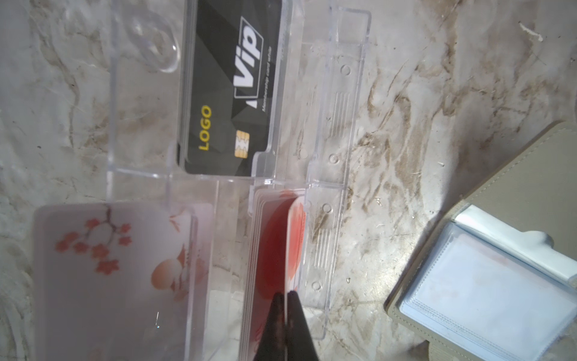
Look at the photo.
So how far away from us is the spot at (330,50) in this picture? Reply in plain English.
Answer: 0.150 meters, roughly.
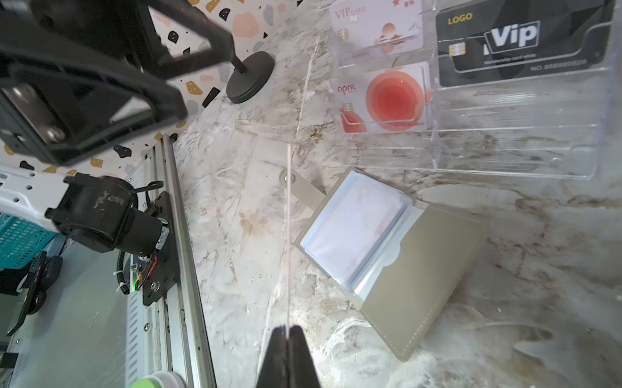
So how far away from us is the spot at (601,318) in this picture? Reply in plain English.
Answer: 0.178 meters, roughly.
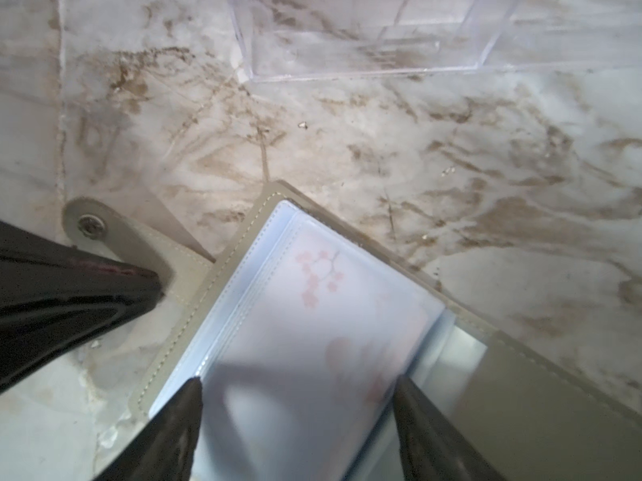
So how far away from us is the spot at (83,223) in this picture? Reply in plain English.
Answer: 0.114 meters, roughly.
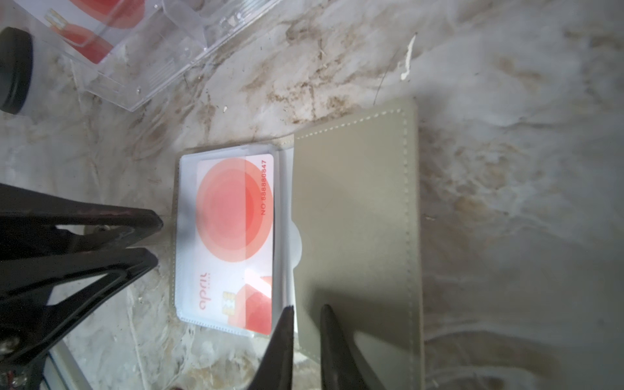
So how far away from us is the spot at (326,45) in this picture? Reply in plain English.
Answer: 0.116 meters, roughly.
